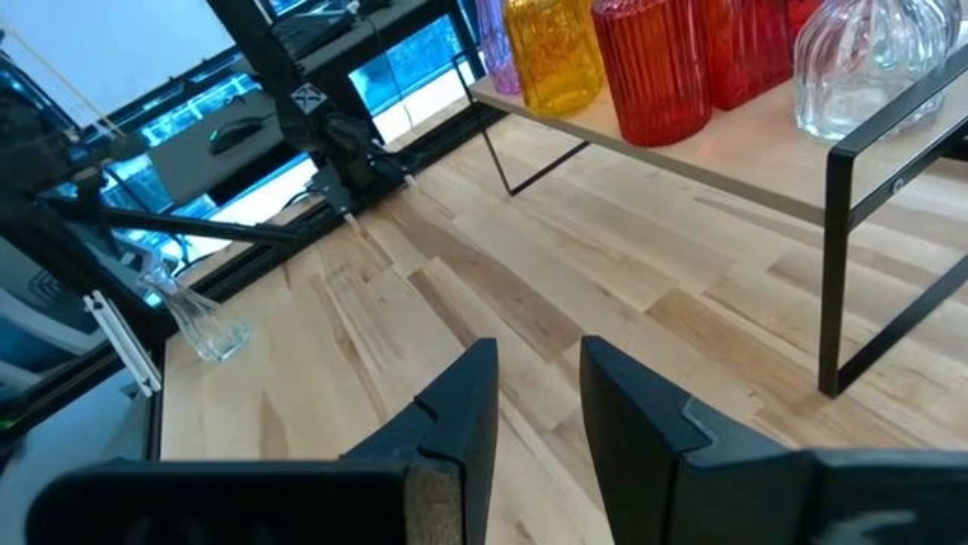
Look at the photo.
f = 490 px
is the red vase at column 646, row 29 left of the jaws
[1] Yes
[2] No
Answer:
2
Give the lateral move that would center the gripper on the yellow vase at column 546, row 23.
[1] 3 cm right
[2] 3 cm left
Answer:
1
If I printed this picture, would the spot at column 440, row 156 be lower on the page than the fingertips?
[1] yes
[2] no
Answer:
2
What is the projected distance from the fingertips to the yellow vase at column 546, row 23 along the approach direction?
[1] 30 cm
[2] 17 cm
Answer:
1
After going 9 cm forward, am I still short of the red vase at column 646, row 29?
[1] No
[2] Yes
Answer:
2
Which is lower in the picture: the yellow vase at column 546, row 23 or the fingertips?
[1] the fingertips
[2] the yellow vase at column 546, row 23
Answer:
1
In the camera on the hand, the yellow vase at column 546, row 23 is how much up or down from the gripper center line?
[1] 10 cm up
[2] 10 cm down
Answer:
1
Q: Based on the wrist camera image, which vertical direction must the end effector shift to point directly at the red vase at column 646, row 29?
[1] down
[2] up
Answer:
2
